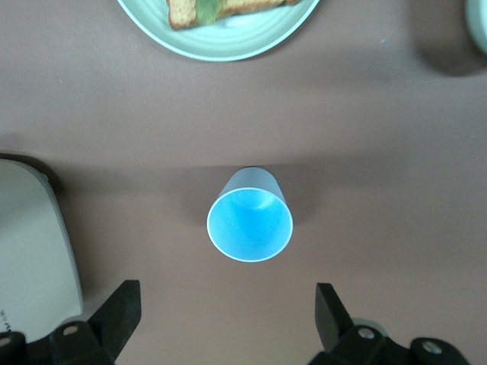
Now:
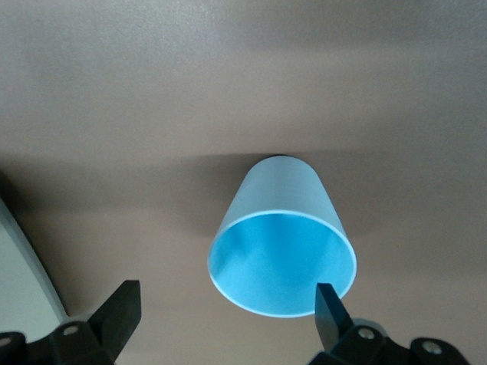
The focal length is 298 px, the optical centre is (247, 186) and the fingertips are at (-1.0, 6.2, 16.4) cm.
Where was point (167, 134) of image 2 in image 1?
[178, 151]
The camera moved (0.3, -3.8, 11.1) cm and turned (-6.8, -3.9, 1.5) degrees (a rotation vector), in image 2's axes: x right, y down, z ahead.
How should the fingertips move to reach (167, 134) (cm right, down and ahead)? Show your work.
In image 1: (178, 151)
Lens distortion: small
With the camera's turn undone = (178, 151) rotated by (6.8, 3.9, -1.5) degrees = (197, 117)
Parallax in x = 197 − 167 = 30 px
Pixels from centre = 197 − 247 = -50 px
Depth = (focal length × move right − pixels from centre × move ahead) ÷ parallax = (298 × 0.3 − (-50) × 11.1) ÷ 30 = (89.4 − (-555)) ÷ 30 = 644.4 ÷ 30 = 21.5 cm
Right of the camera = (x − centre x) × depth ÷ focal length = (167 − 247) × 21.5 ÷ 298 = -5.8 cm
Down from the camera = (y − centre y) × depth ÷ focal length = (134 − 186) × 21.5 ÷ 298 = -3.8 cm
From the fingertips = (right, down, depth) − fingertips = (-5.8, -3.8, 21.5) − (-1.0, 6.2, 16.4) = (-4.8, -10.0, 5.1) cm
Would closing now pinch that exact spot? no
